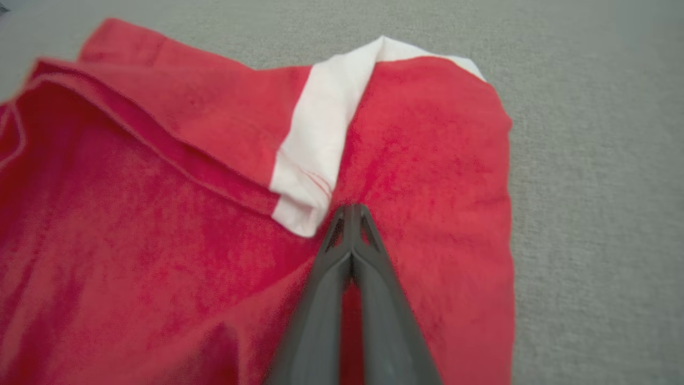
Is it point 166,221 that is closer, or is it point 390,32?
point 166,221

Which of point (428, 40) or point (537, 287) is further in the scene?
point (428, 40)

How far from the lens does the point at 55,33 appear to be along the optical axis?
24.1 cm

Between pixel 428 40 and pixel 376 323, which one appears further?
pixel 428 40

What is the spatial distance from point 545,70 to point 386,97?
0.116 meters

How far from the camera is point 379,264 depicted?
7.4 cm

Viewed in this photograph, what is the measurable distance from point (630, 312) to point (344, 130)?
133 mm

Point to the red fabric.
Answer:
(161, 187)

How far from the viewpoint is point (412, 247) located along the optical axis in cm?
10.0

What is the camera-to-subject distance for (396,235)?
0.103 metres

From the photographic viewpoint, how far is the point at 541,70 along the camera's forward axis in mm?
158

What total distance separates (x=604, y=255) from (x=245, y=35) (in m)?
0.252

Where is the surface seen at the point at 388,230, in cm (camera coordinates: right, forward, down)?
(1.9, 10.4, 1.5)

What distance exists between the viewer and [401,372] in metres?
0.049

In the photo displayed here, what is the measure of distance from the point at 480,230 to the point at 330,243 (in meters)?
0.058

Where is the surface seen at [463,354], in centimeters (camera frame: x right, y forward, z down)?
(4.0, 8.5, 5.3)

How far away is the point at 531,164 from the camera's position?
12.7 centimetres

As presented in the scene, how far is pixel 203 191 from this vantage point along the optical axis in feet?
0.371
